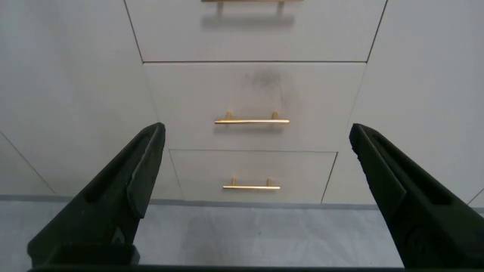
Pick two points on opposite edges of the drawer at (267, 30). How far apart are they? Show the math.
Actual span ≈ 40.2 cm
Endpoints: (134, 30), (375, 30)
Apparent span = 375 − 134 = 241 px
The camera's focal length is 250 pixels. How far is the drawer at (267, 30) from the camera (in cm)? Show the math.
Depth = focal length × actual span ÷ apparent span = 250 × 40.2 ÷ 241 = 41.7 cm
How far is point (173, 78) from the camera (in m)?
0.476
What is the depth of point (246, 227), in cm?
80.4
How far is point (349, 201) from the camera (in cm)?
78.7
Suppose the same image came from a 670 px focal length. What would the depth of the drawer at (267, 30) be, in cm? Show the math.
Depth = focal length × actual span ÷ apparent span = 670 × 40.2 ÷ 241 = 111.8 cm
